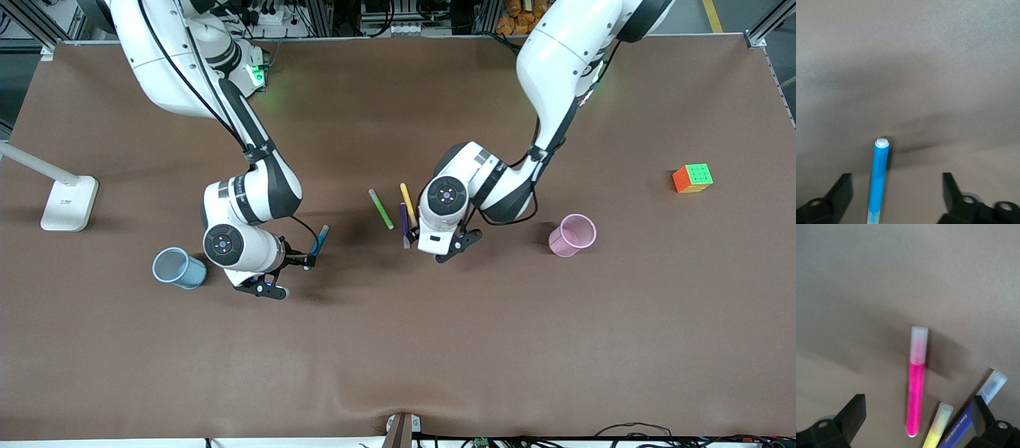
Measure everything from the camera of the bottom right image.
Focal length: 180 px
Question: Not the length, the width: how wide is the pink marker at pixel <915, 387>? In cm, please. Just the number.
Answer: 1.6

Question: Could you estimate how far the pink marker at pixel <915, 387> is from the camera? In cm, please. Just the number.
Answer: 19.2

